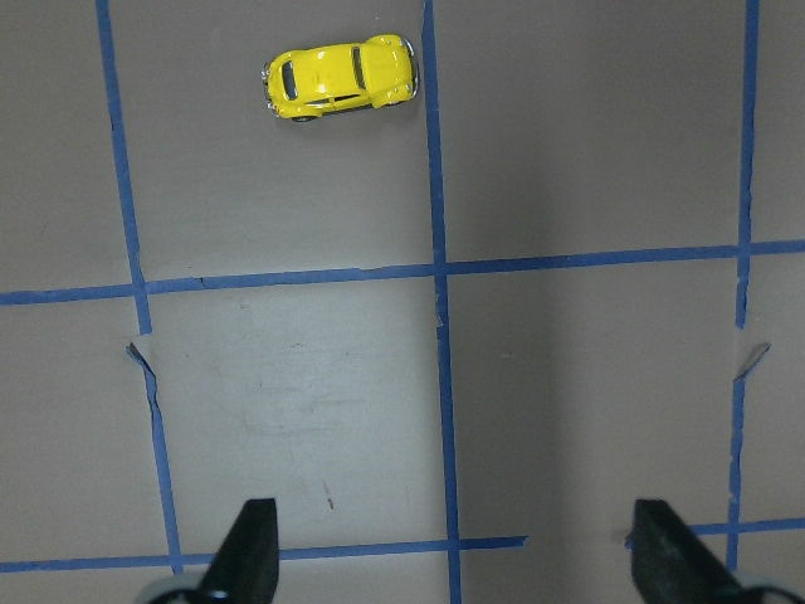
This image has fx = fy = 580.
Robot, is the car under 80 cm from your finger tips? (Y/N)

Y

